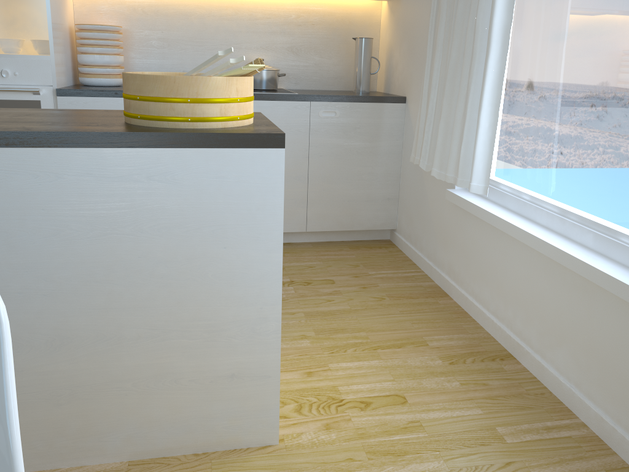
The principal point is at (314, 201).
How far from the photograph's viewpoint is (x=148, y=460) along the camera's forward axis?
5.17 feet

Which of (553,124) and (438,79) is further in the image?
(438,79)

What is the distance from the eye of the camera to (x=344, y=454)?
1627 millimetres

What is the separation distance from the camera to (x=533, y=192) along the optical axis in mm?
2237

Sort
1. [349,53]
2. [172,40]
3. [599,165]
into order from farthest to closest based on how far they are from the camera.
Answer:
[349,53] > [172,40] > [599,165]

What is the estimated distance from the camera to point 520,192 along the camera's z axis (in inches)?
90.6

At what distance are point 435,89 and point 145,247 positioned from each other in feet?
5.87

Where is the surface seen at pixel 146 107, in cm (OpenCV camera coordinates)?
(-45, -25, 146)

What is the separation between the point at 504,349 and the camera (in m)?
2.27

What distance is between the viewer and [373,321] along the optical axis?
248cm

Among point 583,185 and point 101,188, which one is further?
point 583,185

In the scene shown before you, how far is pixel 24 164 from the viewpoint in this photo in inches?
51.8

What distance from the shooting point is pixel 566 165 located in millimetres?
2032

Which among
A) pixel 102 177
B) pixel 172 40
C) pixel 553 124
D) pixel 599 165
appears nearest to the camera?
pixel 102 177

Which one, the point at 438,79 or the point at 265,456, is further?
the point at 438,79

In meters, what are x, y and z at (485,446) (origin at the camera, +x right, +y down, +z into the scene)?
(0.53, 0.76, 1.68)

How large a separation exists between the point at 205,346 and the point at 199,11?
2623 mm

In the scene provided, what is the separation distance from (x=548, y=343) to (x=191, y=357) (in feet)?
4.27

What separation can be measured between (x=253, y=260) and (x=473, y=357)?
46.0 inches

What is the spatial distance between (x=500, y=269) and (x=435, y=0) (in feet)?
4.58

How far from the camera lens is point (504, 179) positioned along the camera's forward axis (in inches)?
96.4

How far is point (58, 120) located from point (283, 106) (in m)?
1.79

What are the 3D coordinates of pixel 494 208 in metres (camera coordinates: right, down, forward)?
(0.78, 0.03, 2.37)
